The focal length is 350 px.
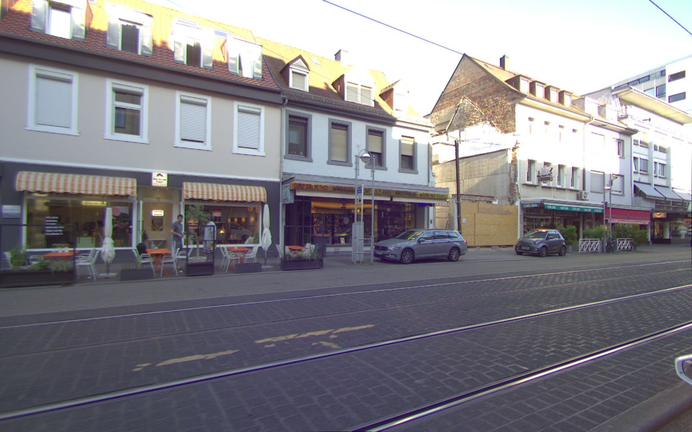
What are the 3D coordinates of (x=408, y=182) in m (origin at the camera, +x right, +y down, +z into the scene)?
(3.09, -1.80, 18.37)

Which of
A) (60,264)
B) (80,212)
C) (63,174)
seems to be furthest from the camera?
(80,212)

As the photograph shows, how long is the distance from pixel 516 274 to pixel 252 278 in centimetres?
757

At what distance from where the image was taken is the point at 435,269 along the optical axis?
487 inches

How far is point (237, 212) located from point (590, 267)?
1839 centimetres

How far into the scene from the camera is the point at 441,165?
31.5 m

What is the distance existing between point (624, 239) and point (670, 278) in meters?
20.2

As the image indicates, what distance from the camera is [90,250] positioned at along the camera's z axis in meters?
10.7

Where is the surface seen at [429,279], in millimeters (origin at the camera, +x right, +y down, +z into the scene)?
(2083, 1504, 9127)

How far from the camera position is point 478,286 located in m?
8.23

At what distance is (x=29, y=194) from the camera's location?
1219 cm

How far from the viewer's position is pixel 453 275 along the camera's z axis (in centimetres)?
990

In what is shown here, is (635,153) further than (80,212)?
Yes

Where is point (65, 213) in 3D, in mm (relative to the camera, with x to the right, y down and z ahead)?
(-13448, -219, 16847)

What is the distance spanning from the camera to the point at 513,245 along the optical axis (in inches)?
836

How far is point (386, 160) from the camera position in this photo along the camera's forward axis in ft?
65.0

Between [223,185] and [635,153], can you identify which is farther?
[635,153]

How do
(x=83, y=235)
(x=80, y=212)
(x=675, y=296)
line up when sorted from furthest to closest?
(x=80, y=212) → (x=83, y=235) → (x=675, y=296)

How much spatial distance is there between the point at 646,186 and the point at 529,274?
36.4 meters

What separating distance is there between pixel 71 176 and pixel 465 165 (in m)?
25.6

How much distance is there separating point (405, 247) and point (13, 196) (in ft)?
46.6

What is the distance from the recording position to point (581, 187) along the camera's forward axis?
30.0m

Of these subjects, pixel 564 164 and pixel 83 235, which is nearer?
pixel 83 235
